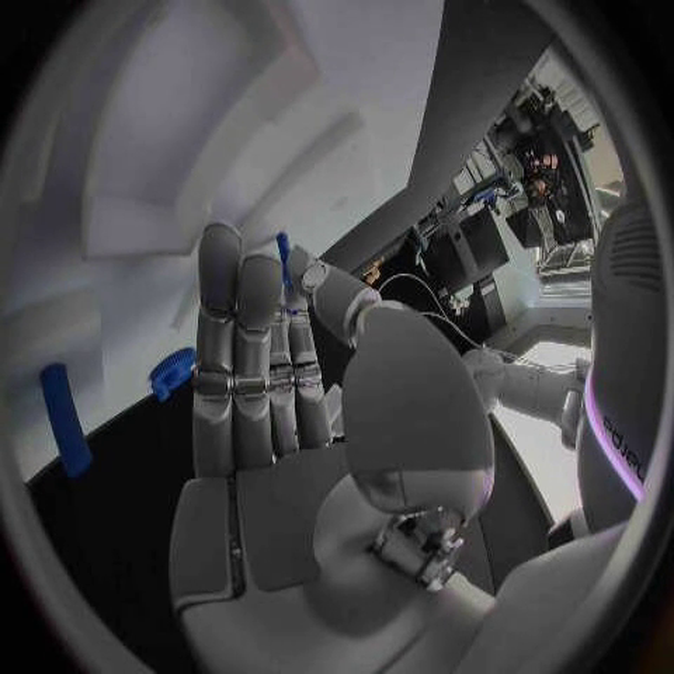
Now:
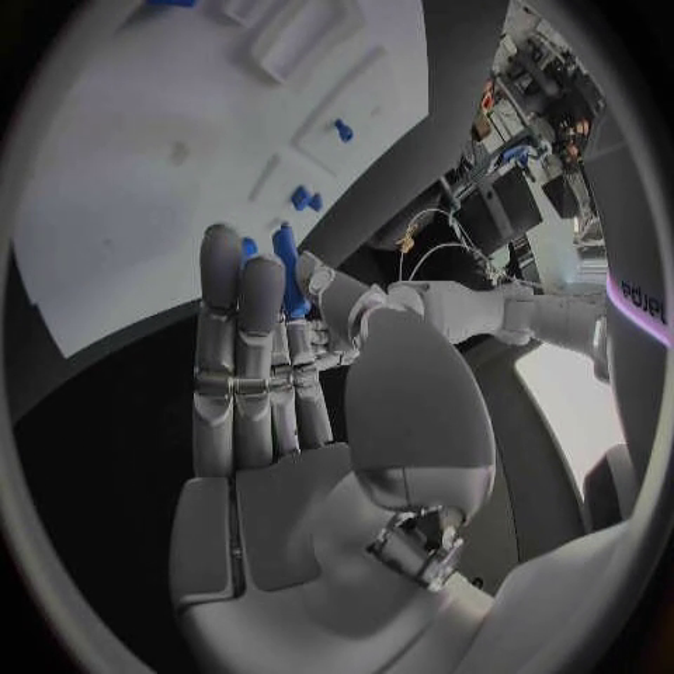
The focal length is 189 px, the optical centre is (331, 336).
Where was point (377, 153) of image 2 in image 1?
[344, 231]
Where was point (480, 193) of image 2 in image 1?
[449, 233]
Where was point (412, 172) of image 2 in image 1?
[383, 231]
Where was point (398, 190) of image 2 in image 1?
[366, 248]
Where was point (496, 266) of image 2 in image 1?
[460, 297]
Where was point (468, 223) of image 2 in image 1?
[435, 262]
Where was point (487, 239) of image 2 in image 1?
[454, 278]
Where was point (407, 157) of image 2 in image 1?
[380, 222]
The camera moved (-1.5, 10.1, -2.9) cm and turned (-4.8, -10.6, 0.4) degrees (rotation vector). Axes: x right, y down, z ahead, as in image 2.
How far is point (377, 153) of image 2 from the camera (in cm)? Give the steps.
Match in image 1: (344, 231)
Lens distortion: too large to triangulate
Estimated depth ~ 23.3 cm
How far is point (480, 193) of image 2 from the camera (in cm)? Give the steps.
Match in image 1: (449, 233)
Lens distortion: too large to triangulate
Estimated depth ~ 74.7 cm
